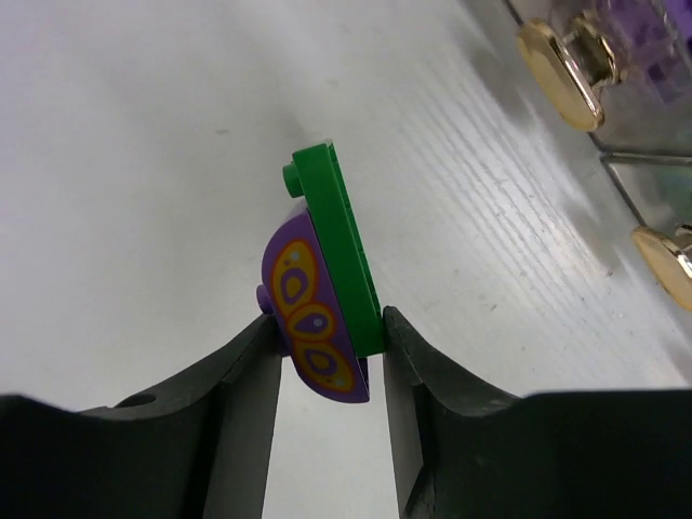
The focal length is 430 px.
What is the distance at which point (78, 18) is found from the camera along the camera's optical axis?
0.166 meters

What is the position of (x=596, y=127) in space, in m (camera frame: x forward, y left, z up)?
(0.129, -0.076, 0.041)

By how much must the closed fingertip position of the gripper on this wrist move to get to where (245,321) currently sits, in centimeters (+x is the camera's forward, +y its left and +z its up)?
(4.7, 4.2, -0.8)

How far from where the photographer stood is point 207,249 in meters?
0.188

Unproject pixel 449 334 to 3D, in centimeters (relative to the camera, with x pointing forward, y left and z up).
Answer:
(19.4, -4.6, -3.3)

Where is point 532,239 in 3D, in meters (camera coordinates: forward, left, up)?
(0.180, -0.078, 0.010)

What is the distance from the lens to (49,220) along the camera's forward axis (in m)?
0.188

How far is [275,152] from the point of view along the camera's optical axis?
17.6cm

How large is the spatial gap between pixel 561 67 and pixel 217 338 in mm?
172

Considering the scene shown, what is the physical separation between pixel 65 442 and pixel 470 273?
167 millimetres

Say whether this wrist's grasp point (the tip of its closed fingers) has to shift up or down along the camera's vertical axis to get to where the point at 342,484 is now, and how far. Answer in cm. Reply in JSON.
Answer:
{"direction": "down", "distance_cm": 9.5}

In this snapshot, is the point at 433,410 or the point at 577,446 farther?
the point at 433,410

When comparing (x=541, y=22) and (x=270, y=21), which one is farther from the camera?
(x=270, y=21)

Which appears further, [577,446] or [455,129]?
[455,129]

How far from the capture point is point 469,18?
160 millimetres

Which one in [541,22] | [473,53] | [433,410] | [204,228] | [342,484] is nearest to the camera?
[433,410]

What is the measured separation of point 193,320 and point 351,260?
11.0cm

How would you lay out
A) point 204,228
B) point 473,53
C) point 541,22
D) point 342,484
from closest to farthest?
point 541,22, point 473,53, point 204,228, point 342,484

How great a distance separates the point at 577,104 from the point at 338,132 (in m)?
0.086

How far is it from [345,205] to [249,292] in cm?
9.3

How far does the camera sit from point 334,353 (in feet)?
0.422

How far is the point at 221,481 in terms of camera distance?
0.240ft

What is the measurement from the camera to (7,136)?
17.9 cm

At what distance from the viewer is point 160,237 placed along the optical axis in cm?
18.8

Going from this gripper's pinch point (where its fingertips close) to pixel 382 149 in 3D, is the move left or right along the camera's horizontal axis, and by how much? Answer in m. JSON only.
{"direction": "right", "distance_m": 0.019}

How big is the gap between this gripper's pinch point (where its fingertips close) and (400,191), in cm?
6.3

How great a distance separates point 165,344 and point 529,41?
0.192 meters
